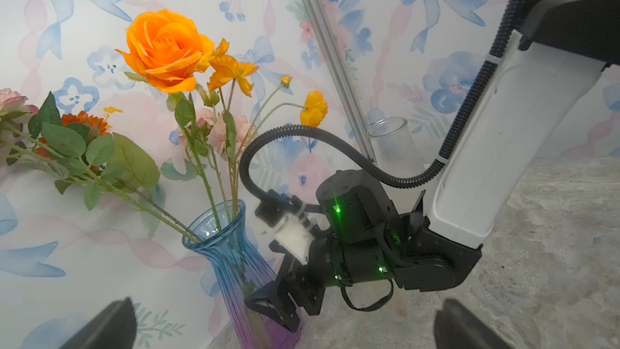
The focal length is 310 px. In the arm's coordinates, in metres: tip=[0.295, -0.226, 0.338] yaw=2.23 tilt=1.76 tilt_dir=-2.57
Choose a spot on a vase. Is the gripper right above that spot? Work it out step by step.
Vase: pixel (243, 272)
Going straight down, the gripper lands: below the picture
Error right in the picture ≈ -0.146 m
Error up in the picture ≈ 0.319 m
Picture right, in the arm's axes = (cos(yaw), sin(yaw)) = (cos(2.23), sin(2.23)) = (-0.612, 0.790)
Picture up, in the arm's axes = (-sin(yaw), cos(yaw)) = (-0.790, -0.612)
Move = error right × picture right + error up × picture up = -0.146 × (-0.612, 0.790) + 0.319 × (-0.790, -0.612) = (-0.163, -0.311) m
Goal = tip + move = (0.295, -0.226) + (-0.163, -0.311) = (0.132, -0.537) m
Length of the move = √((-0.163)² + (-0.311)²) = 0.351 m
Lined up (within 0.02 m)? 0.351 ≥ 0.02, so no
